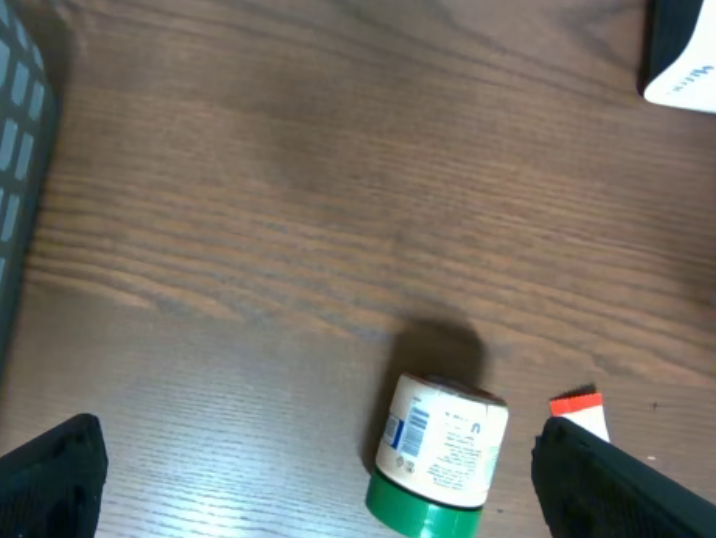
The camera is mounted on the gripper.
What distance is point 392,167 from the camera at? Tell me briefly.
From where the picture was taken, point 392,167 is about 35.2 cm away.
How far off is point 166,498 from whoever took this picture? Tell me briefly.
The z-distance from the camera to point 166,498 is 31.8 cm.
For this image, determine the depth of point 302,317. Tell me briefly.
The distance from the camera to point 302,317 is 33.7 cm.
